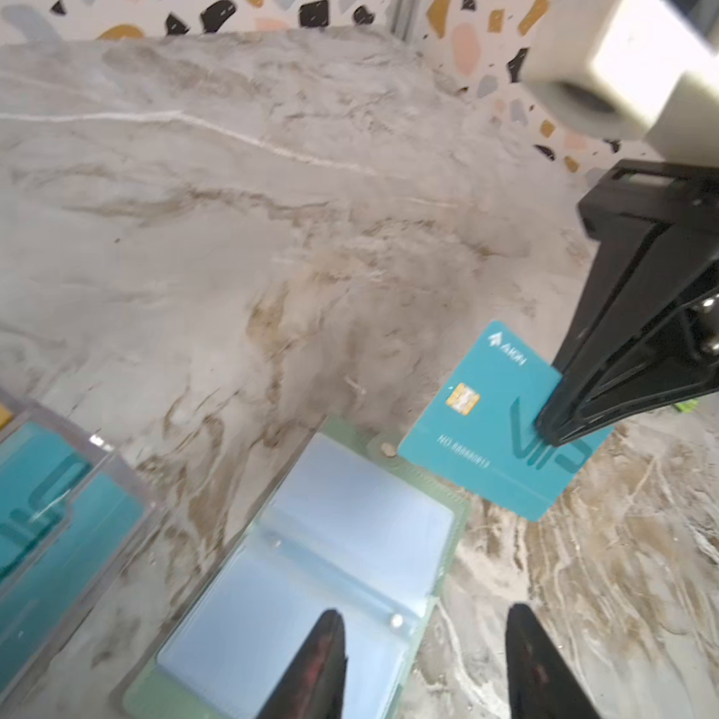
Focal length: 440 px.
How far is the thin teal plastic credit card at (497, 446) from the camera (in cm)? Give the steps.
Real size ≈ 5.3 cm
Edge pixels: (467, 488), (555, 369)
Size in the image = √((555 − 467)² + (488 − 369)²) = 148 px
Distance from the camera = focal length × real size ÷ size in the image = 440 × 5.3 ÷ 148 = 15.8 cm
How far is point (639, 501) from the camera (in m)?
0.332
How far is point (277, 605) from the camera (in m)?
0.204
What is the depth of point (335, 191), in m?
0.402
